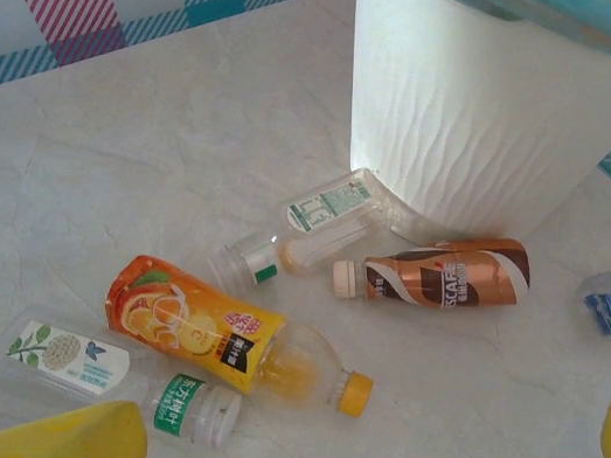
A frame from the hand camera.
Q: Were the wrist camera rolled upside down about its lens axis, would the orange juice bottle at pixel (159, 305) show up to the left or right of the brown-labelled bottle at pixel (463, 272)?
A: right
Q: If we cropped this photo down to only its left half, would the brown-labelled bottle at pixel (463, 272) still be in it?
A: no
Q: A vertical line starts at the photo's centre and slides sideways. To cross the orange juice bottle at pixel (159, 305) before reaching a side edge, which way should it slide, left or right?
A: left
